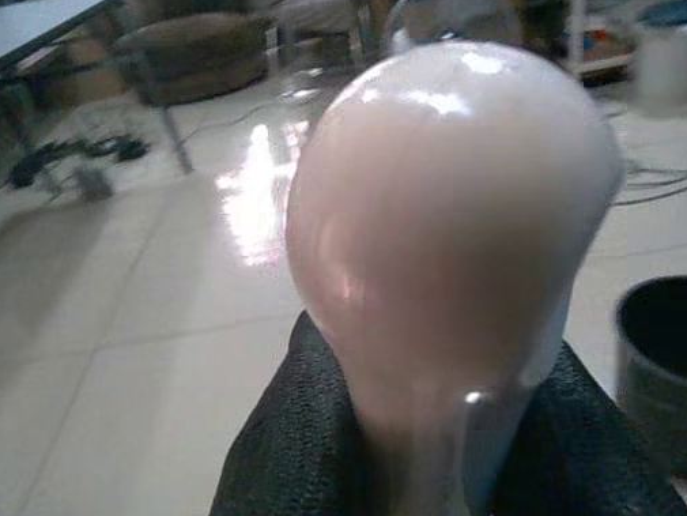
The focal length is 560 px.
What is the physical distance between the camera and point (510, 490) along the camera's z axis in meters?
0.067

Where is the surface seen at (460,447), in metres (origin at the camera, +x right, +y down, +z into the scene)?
(0.013, 0.021, 0.060)

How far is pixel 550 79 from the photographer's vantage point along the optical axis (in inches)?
2.58

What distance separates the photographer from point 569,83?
0.068 metres

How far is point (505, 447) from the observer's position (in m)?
0.063

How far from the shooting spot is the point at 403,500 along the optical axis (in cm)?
6.8

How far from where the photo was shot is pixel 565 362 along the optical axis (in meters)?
0.068

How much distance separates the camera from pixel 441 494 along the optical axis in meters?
0.066

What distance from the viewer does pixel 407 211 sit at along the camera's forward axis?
60 mm

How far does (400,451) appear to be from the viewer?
62 mm

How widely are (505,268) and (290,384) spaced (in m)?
0.029

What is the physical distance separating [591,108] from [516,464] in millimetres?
44

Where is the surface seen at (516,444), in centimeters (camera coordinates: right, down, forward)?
(2.1, 2.3, 6.6)

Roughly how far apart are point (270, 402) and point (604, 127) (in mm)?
53

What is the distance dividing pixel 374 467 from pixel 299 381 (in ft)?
0.045

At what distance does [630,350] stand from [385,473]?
2.708ft

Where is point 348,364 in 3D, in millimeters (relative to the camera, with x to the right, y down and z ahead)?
(1, 11, 58)
